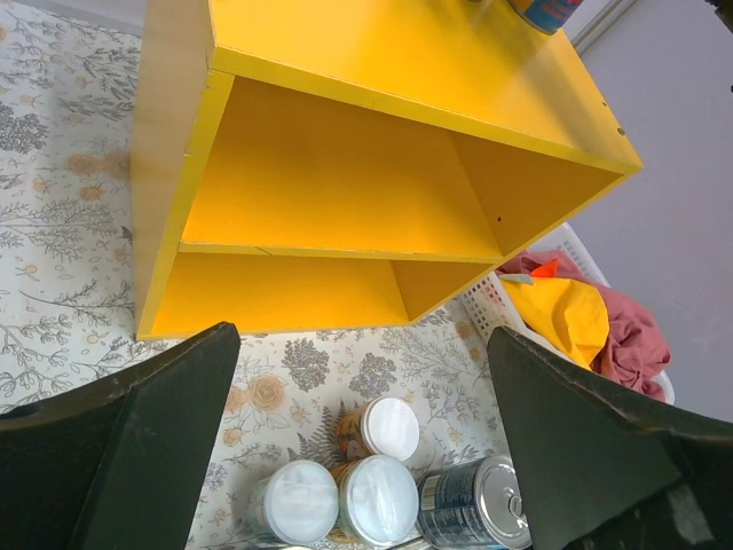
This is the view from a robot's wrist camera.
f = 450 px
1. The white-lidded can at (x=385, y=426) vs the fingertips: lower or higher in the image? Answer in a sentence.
In the image, the white-lidded can at (x=385, y=426) appears lower than the fingertips.
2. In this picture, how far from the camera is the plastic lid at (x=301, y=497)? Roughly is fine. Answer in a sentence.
The scene depth at the plastic lid at (x=301, y=497) is 38 cm.
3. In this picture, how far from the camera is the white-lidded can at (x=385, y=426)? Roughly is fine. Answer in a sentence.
The scene depth at the white-lidded can at (x=385, y=426) is 45 cm.
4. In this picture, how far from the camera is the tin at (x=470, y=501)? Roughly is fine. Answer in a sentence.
The scene depth at the tin at (x=470, y=501) is 43 cm.
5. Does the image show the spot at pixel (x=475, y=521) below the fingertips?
Yes.
